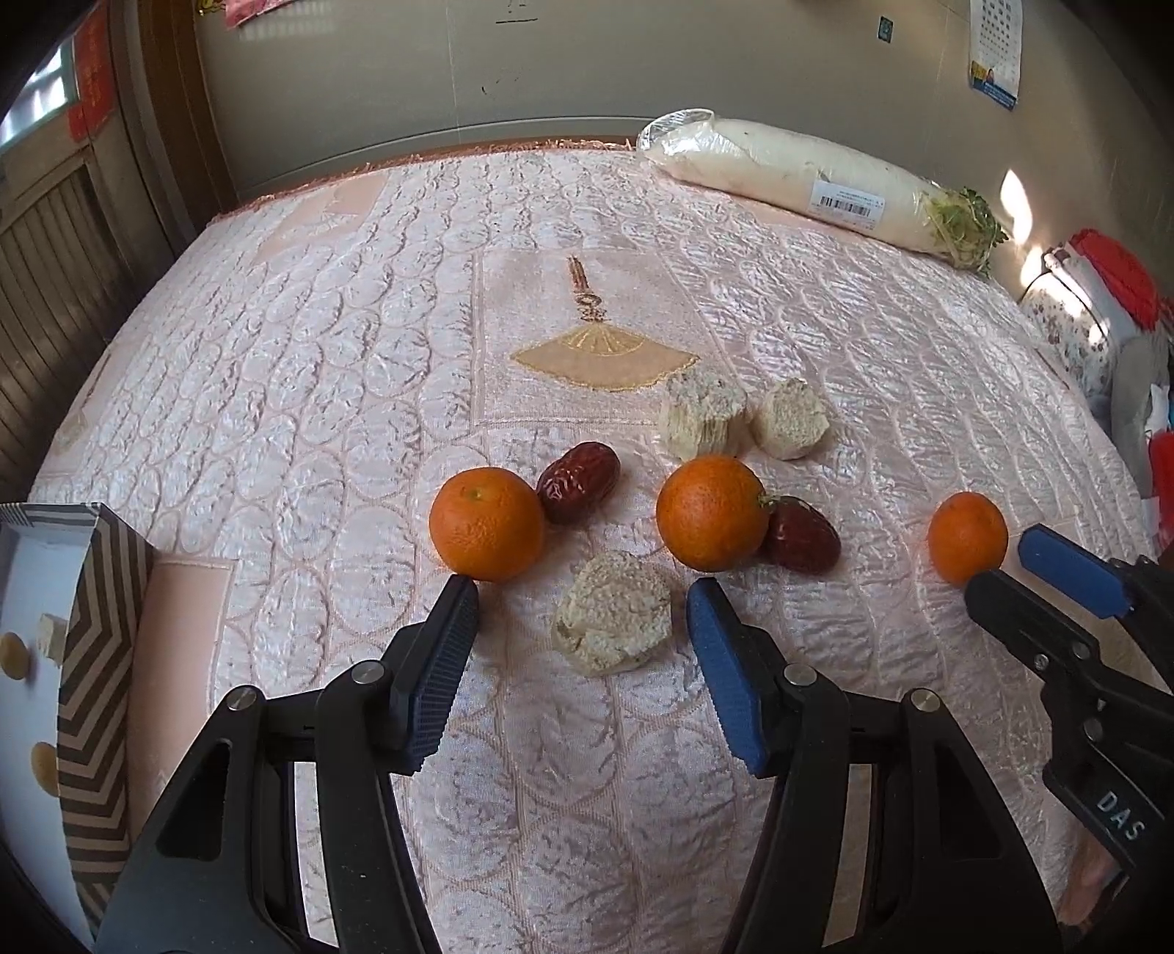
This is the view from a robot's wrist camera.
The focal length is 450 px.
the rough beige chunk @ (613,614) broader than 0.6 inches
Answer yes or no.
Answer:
yes
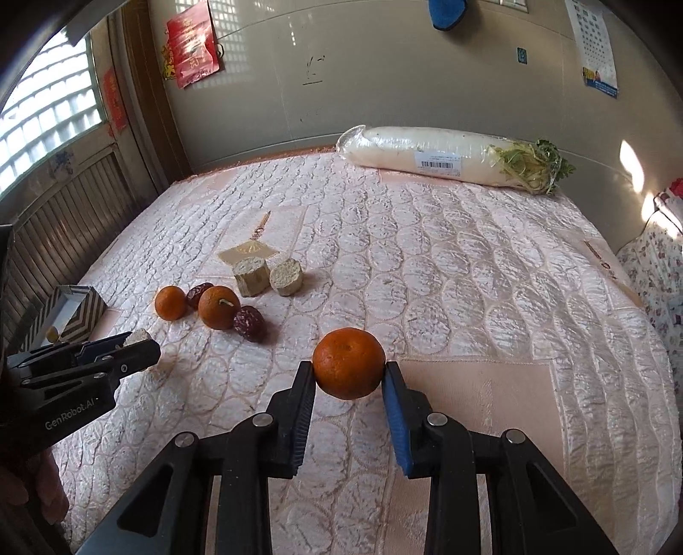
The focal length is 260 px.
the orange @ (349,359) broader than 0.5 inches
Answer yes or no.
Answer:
yes
